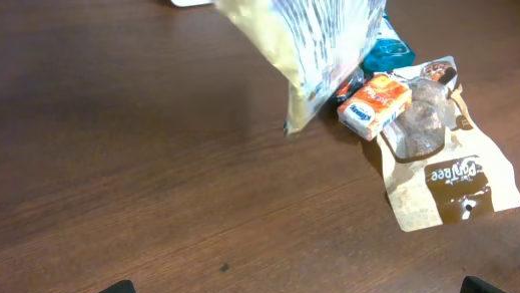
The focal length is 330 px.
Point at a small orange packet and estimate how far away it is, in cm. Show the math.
Pixel: (381, 100)
Edge pixels: (350, 127), (399, 83)
Span in pixels = √((399 - 350)² + (127 - 83)²) = 66 px
Physical span ≈ 7.9 cm
Depth = focal length × physical span / span in pixels = 330 × 7.9 / 66 = 39.5 cm
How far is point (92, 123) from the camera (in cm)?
33.1
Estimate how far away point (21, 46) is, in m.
0.368
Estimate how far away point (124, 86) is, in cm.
36.6
